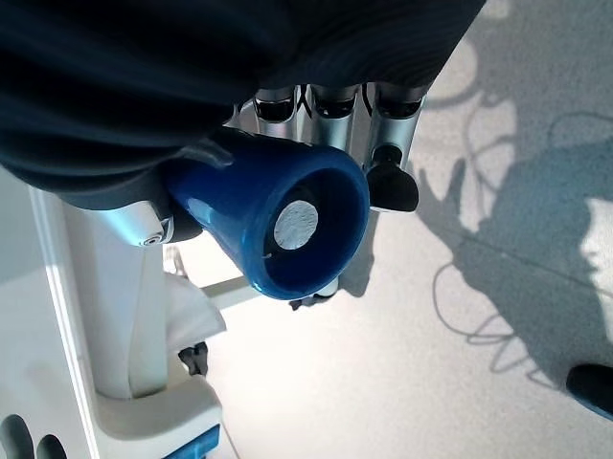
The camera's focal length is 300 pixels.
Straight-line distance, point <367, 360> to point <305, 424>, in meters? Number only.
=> 0.320
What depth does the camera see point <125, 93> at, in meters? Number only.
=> 0.048
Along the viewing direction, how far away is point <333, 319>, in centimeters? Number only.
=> 66.3
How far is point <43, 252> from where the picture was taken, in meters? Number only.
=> 0.175
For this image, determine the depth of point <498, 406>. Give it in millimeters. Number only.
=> 482
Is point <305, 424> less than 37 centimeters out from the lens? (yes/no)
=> No
